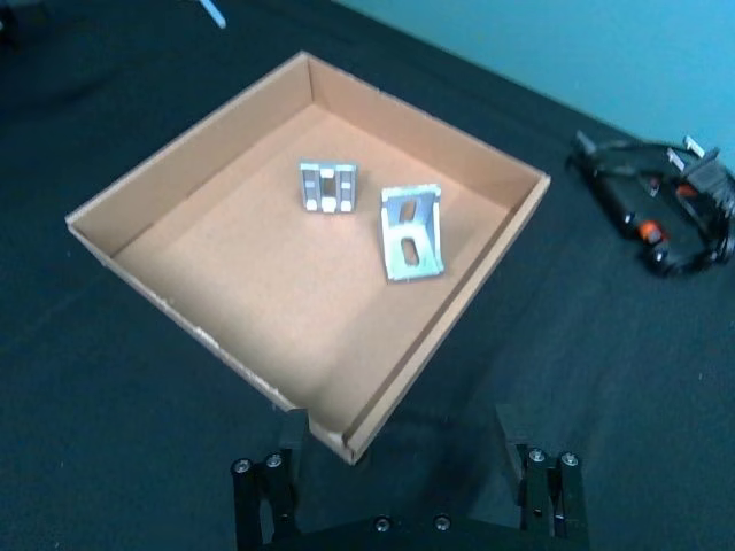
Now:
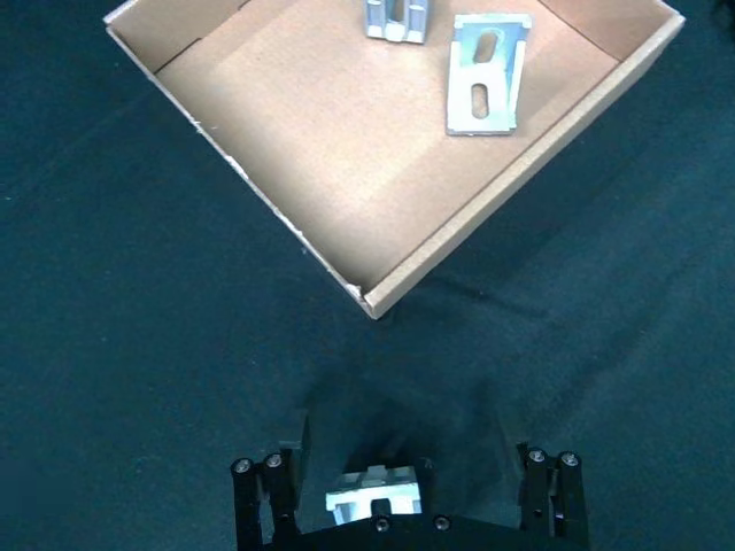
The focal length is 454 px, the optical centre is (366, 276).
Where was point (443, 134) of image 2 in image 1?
[384, 283]
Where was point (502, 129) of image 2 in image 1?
[433, 272]
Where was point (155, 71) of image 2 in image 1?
[111, 257]
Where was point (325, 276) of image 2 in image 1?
hidden
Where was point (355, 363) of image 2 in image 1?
[341, 514]
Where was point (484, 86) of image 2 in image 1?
[411, 240]
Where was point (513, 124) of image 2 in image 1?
[441, 267]
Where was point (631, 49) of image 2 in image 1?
[517, 202]
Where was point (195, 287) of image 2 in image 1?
[164, 464]
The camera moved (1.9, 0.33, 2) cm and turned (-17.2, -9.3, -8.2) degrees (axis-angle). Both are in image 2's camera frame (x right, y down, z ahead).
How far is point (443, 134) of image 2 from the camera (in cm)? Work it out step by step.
Match in image 1: (384, 283)
Lens distortion: small
Without the rotation = (384, 283) rotated by (17.2, 9.3, 8.2) degrees = (471, 150)
Shift in x = 471 - 443 = 28 px
Pixels from centre = 471 - 366 = 105 px
Depth = (focal length * move right - pixels from centre * move ahead) / shift = (454 * 1.9 - 105 * 2) / 28 = (862.6 - 210) / 28 = 652.6 / 28 = 23.3 cm
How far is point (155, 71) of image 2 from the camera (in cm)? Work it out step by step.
Match in image 1: (111, 257)
Lens distortion: small
Without the rotation = (111, 257) rotated by (17.2, 9.3, 8.2) degrees = (202, 90)
Shift in x = 202 - 155 = 47 px
Pixels from centre = 202 - 366 = -164 px
Depth = (focal length * move right - pixels from centre * move ahead) / shift = (454 * 1.9 - (-164) * 2) / 47 = (862.6 - (-328)) / 47 = 1190.6 / 47 = 25.3 cm
